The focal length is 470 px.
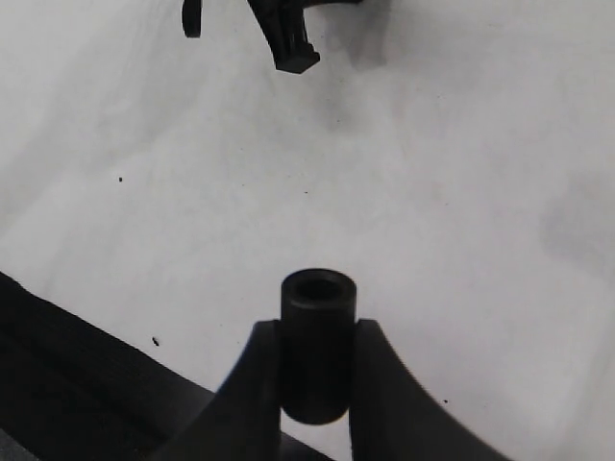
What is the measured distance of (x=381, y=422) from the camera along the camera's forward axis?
0.07 meters

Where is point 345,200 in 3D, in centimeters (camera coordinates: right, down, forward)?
(2.4, -0.7, 33.4)

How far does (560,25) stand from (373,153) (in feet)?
0.46

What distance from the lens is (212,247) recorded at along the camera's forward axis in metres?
0.36

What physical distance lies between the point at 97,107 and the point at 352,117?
0.735 ft

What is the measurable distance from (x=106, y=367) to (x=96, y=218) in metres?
0.12

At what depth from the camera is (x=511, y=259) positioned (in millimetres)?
296

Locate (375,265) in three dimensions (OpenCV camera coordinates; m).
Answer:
(0.043, 0.037, 0.323)

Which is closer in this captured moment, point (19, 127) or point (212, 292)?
point (212, 292)

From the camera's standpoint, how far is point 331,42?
34.7 centimetres

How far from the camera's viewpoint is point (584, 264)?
0.930ft

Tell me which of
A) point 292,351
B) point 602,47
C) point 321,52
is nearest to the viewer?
point 292,351

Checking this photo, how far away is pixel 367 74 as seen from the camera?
1.104 ft

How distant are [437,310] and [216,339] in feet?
0.53

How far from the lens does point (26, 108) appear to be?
437 millimetres

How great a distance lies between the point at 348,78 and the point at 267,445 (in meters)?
0.30

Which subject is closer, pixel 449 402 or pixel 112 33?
pixel 449 402

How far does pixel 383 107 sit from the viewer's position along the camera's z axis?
331mm

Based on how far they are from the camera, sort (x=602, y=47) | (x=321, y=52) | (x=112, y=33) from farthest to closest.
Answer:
1. (x=112, y=33)
2. (x=321, y=52)
3. (x=602, y=47)

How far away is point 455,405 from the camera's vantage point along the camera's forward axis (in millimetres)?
299

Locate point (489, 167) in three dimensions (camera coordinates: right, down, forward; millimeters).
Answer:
(114, -28, 305)

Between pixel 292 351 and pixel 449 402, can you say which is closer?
pixel 292 351

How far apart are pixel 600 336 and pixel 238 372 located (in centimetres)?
26.3
